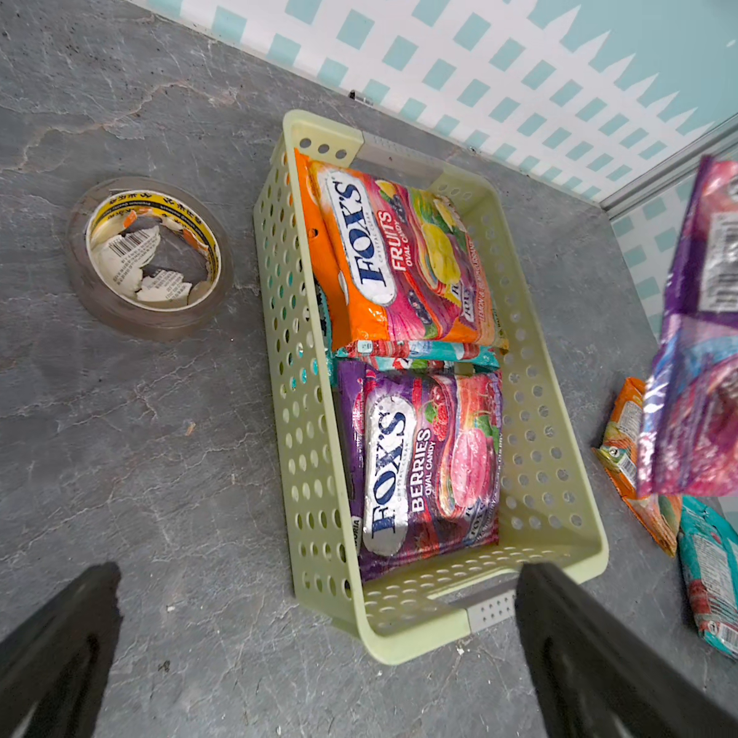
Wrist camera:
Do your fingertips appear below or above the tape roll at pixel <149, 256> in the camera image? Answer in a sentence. In the camera image, the fingertips are below the tape roll at pixel <149, 256>.
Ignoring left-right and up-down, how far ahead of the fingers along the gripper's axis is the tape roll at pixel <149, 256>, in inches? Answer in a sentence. For the fingertips to be even with the tape roll at pixel <149, 256>, the arm must advance 7.6 in.
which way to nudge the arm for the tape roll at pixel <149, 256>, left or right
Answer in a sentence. To grasp the tape roll at pixel <149, 256>, the jaws have to slide left.
